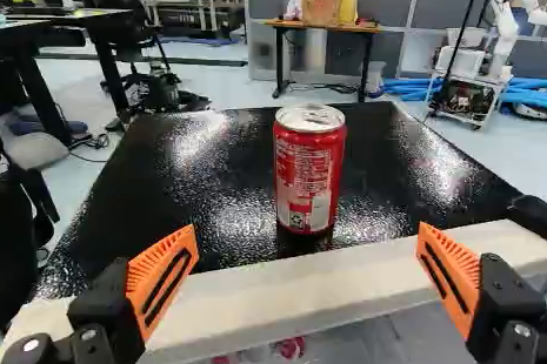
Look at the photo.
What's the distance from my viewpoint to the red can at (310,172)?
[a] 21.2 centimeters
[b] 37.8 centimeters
a
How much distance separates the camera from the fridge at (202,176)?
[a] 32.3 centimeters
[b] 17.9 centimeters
a
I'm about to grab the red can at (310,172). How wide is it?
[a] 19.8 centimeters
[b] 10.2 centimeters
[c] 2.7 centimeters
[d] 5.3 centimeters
d
